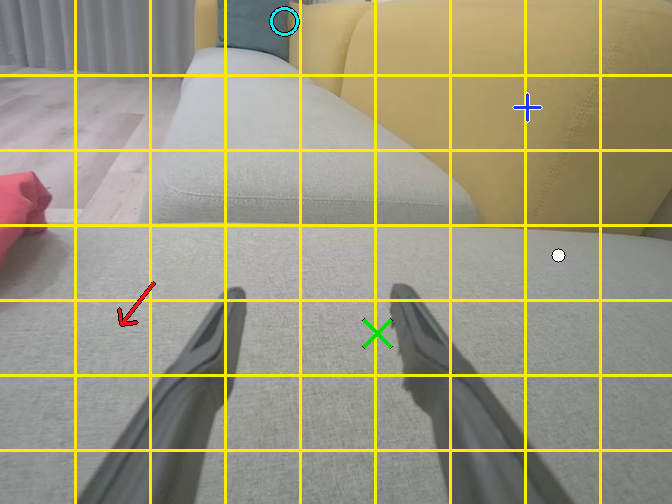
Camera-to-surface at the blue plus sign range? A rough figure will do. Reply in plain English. It's roughly 63 cm from the lens.
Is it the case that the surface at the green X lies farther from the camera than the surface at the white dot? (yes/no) No
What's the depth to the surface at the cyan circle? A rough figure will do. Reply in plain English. Somewhere near 240 cm.
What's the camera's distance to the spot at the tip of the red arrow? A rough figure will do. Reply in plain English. It's about 22 cm away.
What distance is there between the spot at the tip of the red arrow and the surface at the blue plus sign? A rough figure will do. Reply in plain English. I get 67 cm.
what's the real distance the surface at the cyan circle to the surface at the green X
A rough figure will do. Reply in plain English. I'd say 269 cm.
